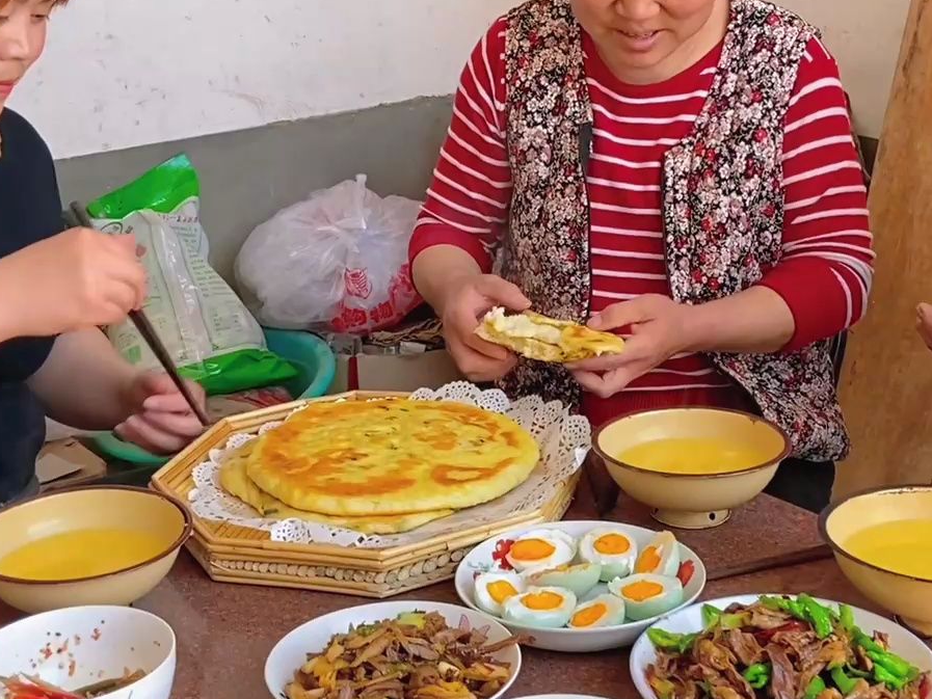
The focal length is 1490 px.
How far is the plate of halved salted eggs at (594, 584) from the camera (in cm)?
147.5
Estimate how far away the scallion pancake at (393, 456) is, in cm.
172.5
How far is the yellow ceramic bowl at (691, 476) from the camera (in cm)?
166.3
